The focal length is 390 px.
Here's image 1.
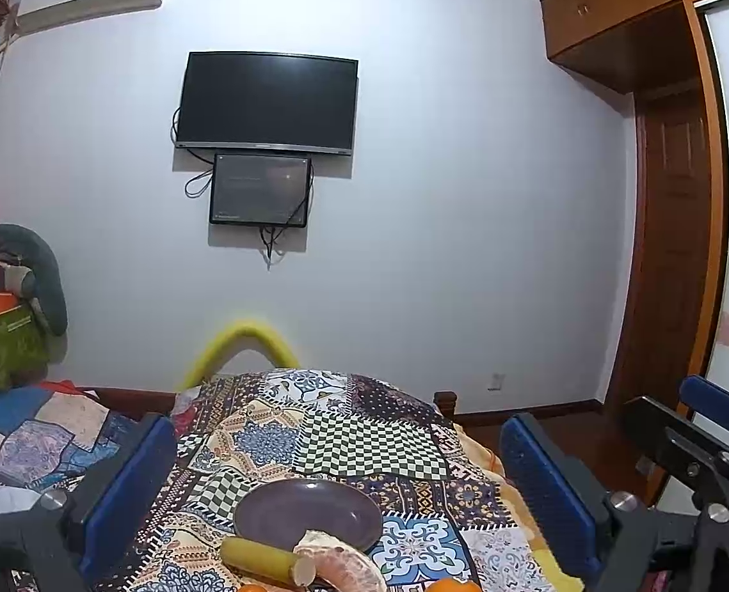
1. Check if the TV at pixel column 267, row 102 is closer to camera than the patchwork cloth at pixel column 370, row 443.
No
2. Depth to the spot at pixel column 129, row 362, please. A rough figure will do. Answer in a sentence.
I'd say 5 feet.
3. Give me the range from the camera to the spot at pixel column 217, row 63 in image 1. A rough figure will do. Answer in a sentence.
The camera is 4 feet from the spot at pixel column 217, row 63 in image 1.
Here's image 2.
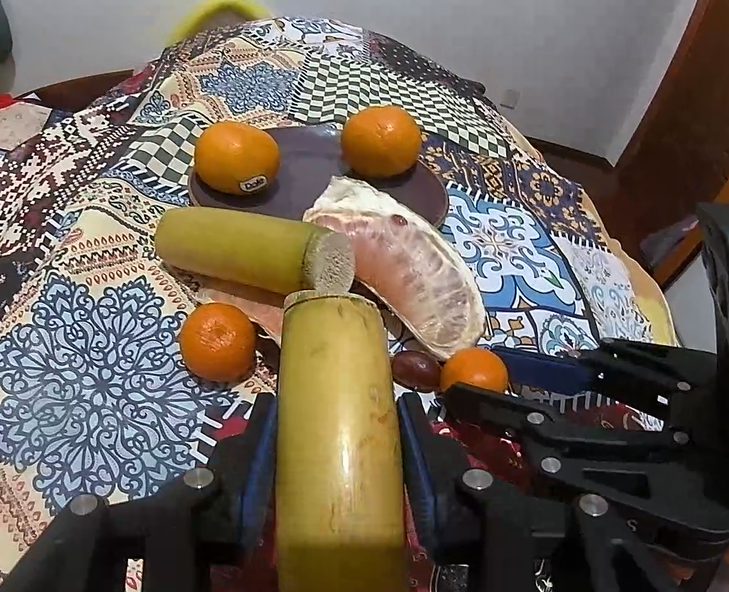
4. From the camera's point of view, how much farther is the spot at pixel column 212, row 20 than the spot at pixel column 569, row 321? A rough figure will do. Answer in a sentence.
It's 3 feet farther away.
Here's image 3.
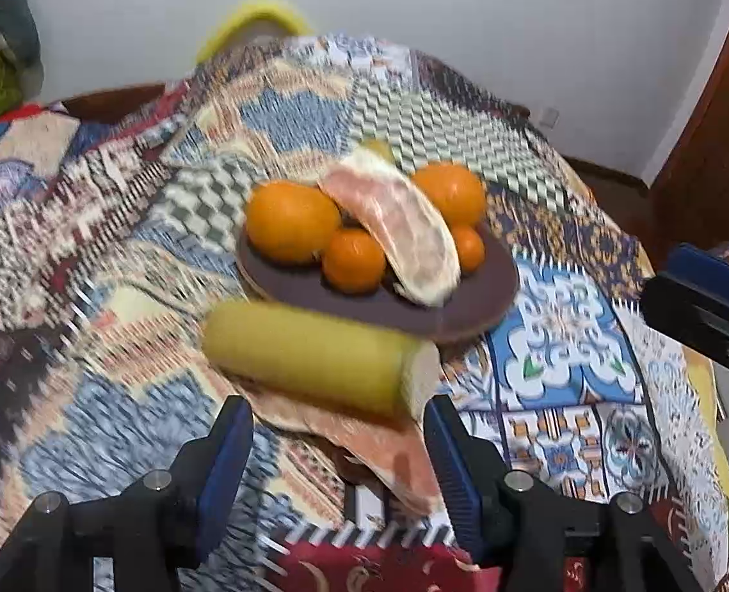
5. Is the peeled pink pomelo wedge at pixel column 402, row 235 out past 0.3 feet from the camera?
Yes
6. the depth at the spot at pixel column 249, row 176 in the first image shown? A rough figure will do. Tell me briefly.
5 feet from the camera.
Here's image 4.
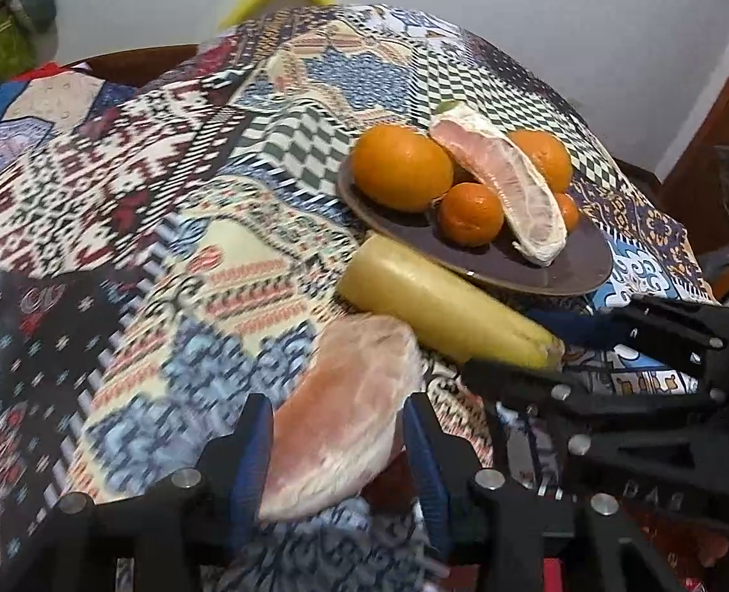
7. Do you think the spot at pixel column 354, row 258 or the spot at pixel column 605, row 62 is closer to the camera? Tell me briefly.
Going with the spot at pixel column 354, row 258.
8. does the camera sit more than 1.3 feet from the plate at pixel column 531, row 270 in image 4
No
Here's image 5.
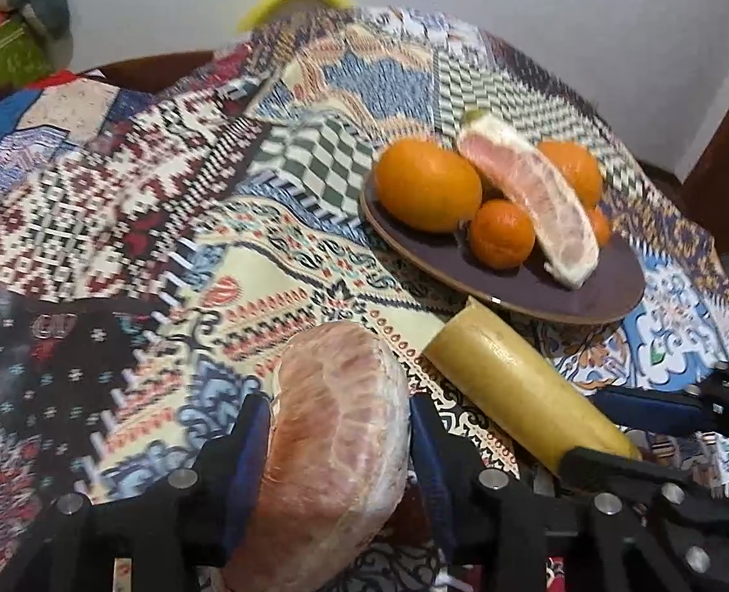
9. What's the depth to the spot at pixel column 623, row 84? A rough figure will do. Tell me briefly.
Somewhere near 4 feet.
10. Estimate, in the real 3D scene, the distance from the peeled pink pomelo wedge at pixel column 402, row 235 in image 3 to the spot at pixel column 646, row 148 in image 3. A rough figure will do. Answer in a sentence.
They're about 7 feet apart.
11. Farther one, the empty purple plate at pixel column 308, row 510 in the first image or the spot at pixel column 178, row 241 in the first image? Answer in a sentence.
That's the spot at pixel column 178, row 241 in the first image.
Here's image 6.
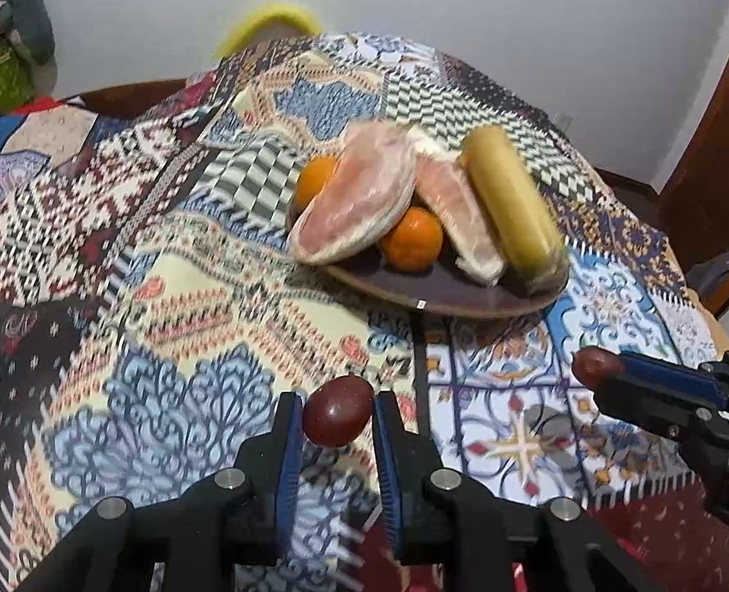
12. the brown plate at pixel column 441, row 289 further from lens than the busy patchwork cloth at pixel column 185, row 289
Yes
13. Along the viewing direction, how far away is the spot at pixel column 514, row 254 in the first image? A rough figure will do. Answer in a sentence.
It's 6 feet away.
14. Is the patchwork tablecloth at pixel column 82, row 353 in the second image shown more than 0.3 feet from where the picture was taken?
Yes
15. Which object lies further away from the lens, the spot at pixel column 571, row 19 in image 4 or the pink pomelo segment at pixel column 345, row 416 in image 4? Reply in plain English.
The spot at pixel column 571, row 19 in image 4, I'd say.
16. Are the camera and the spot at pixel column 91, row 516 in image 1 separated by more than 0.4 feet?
No
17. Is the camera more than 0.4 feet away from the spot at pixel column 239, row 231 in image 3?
Yes
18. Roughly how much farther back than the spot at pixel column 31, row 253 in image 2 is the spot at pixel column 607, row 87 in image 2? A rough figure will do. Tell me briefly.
5 feet behind.
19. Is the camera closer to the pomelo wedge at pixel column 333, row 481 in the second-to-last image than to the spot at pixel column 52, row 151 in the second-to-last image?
Yes
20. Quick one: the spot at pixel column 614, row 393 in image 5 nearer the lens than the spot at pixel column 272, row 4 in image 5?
Yes
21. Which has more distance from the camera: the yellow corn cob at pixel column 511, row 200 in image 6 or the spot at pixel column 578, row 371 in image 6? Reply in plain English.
Looks like the yellow corn cob at pixel column 511, row 200 in image 6.
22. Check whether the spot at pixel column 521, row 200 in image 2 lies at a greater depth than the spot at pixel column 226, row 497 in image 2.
Yes
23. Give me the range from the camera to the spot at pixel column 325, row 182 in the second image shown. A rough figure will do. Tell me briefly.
Roughly 1 foot from the viewpoint.
